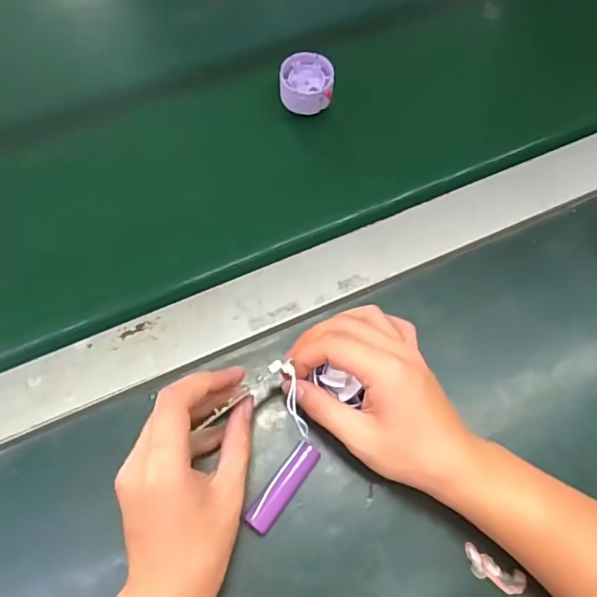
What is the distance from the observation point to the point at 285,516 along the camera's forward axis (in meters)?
0.37

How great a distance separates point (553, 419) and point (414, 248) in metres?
0.17

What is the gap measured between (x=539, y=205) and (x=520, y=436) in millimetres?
193

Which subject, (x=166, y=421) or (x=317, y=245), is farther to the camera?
(x=317, y=245)

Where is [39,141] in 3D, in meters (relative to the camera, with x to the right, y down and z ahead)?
(-0.259, -0.157, 0.538)

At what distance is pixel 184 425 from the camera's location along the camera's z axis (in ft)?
1.00

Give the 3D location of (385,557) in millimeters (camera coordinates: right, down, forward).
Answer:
(59, 177, 369)

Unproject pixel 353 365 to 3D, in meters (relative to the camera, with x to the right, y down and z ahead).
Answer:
(0.035, 0.042, 0.342)

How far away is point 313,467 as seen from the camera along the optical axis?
374 mm

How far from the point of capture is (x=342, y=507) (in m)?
0.38

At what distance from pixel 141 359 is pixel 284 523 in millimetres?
156

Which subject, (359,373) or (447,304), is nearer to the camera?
(359,373)

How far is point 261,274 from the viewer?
1.420ft

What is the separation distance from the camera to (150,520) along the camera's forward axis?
299 millimetres

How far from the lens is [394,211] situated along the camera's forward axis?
460 mm

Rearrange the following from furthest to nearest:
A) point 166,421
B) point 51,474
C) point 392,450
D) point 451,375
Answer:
point 451,375 → point 51,474 → point 392,450 → point 166,421

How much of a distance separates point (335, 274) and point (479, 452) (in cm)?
17.1

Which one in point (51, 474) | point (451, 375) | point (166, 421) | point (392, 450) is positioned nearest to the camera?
point (166, 421)

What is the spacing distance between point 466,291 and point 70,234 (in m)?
0.39

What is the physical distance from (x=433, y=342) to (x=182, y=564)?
9.51 inches

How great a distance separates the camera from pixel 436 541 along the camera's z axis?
1.226 ft

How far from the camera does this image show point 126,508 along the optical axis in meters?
0.31

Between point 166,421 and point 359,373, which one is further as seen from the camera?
point 359,373
